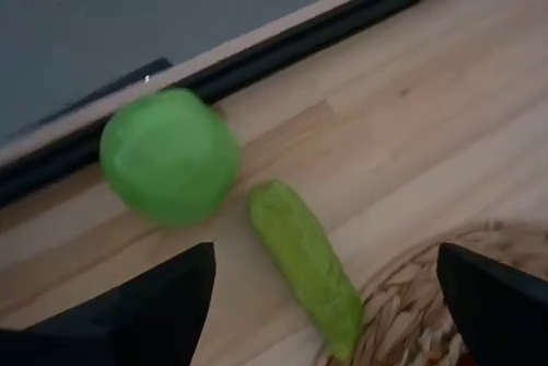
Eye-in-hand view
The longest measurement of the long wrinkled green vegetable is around 12.1 cm.
